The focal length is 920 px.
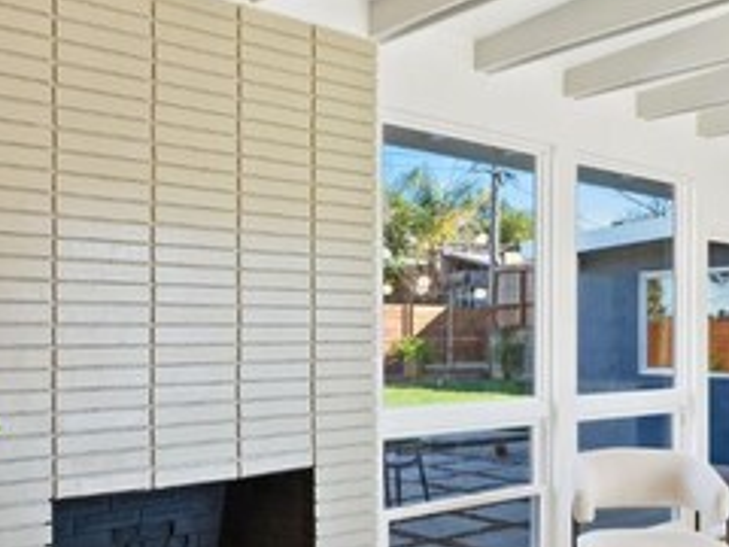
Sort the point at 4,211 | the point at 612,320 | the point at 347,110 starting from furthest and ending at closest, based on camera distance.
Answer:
the point at 612,320 → the point at 347,110 → the point at 4,211

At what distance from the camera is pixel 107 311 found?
329 centimetres

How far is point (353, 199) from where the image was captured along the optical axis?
389cm

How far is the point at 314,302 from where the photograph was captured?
3.75m

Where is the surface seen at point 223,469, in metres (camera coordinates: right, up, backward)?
(-0.49, -0.72, -3.51)

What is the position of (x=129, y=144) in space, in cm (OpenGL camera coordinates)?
(-75, 42, -337)

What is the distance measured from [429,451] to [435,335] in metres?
0.53

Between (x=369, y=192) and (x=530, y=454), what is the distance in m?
1.62

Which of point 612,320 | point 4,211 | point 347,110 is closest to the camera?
point 4,211

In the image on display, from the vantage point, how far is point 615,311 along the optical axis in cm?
504

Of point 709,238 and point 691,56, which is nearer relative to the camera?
point 691,56

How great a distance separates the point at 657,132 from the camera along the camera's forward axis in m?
5.15

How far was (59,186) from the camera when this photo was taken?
10.6 feet

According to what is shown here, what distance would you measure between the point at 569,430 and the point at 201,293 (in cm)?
216

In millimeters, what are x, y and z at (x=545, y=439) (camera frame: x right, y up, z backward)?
(932, -850, -4605)

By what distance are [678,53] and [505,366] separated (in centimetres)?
168

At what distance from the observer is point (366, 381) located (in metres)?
3.87

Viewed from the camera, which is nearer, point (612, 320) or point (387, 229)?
point (387, 229)

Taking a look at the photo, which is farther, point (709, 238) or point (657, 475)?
point (709, 238)

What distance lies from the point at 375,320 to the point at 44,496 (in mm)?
1405

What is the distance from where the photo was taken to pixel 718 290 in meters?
5.65

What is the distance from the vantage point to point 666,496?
12.7ft

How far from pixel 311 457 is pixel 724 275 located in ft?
10.7
